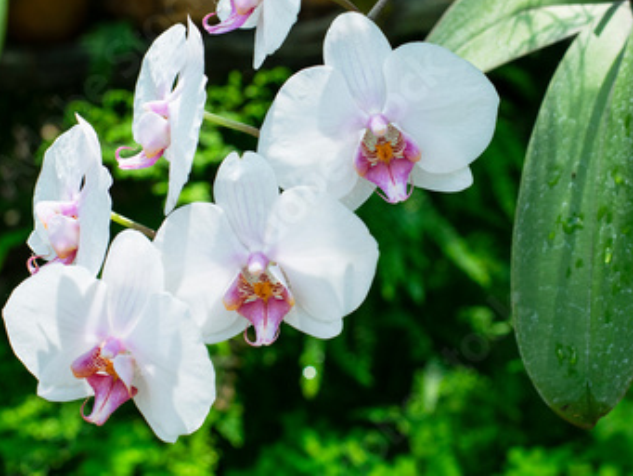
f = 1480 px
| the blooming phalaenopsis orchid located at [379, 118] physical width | 0.09 m. |
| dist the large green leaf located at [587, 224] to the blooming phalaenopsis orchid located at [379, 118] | 0.12 m. |
